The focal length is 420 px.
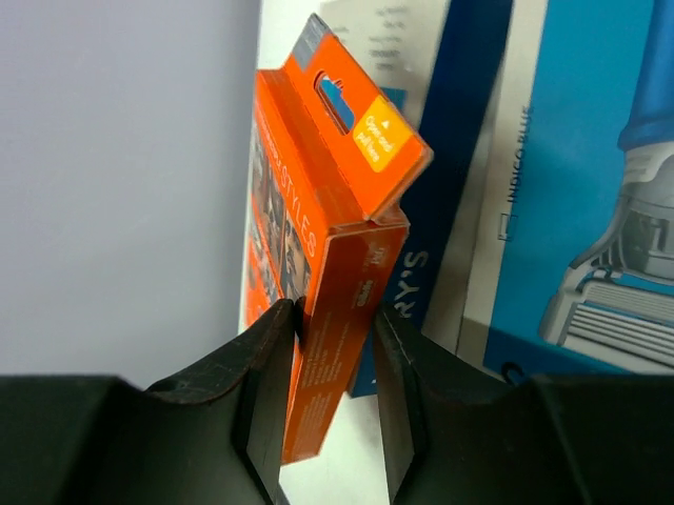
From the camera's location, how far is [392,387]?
10.2 cm

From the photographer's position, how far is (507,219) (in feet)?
0.423

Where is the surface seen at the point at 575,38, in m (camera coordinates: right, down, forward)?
(0.065, -0.058, 0.111)

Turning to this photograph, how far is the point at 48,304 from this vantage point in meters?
0.442

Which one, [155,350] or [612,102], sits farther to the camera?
[155,350]

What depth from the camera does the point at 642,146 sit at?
97 millimetres

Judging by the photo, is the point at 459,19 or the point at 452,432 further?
the point at 459,19

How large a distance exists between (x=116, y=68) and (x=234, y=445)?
18.26 inches

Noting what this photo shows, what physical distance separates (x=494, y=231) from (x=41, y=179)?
45.1 centimetres

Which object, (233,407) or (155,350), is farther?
(155,350)

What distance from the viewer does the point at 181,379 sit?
0.078m

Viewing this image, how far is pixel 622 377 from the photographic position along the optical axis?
0.034 meters

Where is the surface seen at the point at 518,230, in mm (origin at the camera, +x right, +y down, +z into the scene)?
(56, -6, 126)

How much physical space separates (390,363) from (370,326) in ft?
0.145

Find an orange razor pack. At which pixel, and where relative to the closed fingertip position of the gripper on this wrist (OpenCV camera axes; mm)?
[337,210], offset (4, -30, -37)

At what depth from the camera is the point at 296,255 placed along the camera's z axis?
13.9 centimetres

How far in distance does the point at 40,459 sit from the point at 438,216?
16.7 centimetres

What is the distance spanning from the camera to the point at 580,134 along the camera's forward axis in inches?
4.32
